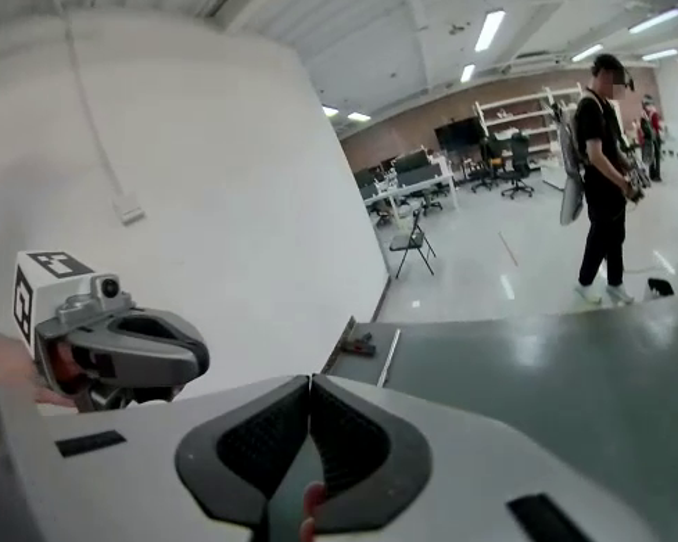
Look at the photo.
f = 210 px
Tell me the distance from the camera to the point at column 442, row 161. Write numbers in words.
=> Three hundred thirty-two centimetres
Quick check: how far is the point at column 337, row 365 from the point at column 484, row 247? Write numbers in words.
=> Two hundred thirty-nine centimetres
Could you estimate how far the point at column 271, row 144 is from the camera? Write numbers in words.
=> One hundred seventeen centimetres
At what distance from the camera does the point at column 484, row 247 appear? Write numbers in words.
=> Two hundred forty-nine centimetres
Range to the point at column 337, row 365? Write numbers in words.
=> One hundred forty-one centimetres
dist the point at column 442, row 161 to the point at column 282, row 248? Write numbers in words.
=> Three hundred fifty-five centimetres
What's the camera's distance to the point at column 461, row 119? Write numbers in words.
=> Four hundred twenty-four centimetres
